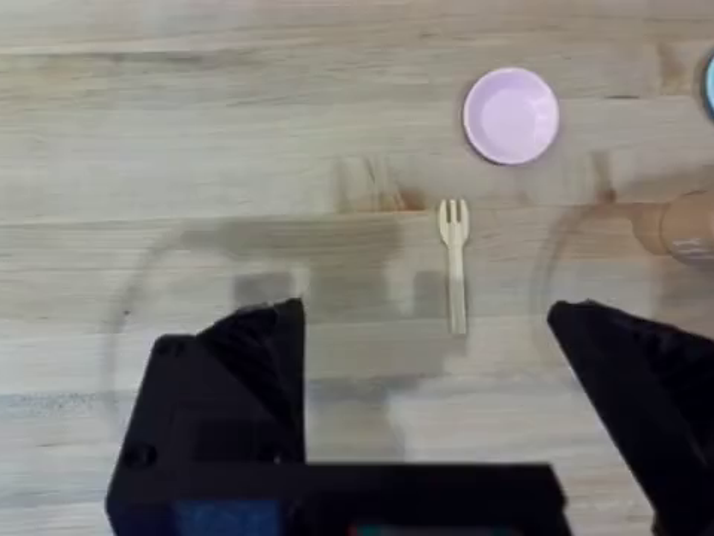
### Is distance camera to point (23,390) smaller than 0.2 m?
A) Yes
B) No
B) No

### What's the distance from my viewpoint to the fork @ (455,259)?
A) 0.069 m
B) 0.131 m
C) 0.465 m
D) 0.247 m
C) 0.465 m

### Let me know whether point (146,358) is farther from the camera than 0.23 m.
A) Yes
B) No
A) Yes

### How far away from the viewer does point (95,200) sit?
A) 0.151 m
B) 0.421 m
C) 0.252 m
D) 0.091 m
B) 0.421 m

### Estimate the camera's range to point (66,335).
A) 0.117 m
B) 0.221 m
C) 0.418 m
C) 0.418 m

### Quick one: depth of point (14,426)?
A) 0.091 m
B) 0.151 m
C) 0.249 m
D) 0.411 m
D) 0.411 m

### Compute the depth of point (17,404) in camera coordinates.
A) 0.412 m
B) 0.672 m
A) 0.412 m

